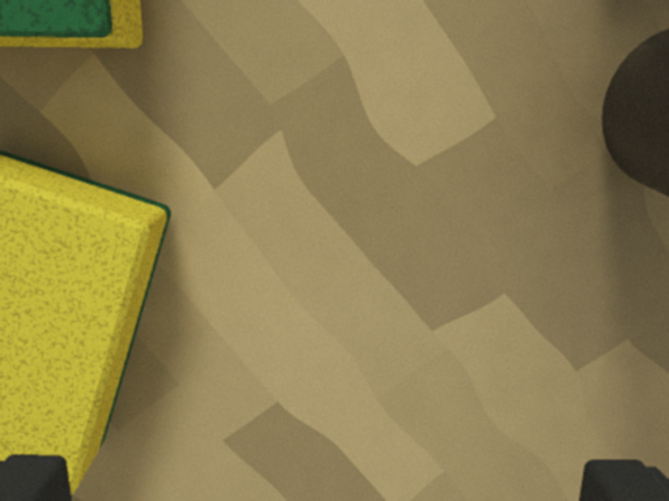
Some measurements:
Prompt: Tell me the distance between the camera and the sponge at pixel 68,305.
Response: Around 0.172 m

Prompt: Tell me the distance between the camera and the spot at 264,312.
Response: Around 0.210 m

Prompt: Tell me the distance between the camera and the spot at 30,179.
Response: Around 0.170 m

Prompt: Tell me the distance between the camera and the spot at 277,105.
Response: Around 0.191 m

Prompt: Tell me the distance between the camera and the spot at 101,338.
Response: Around 0.175 m

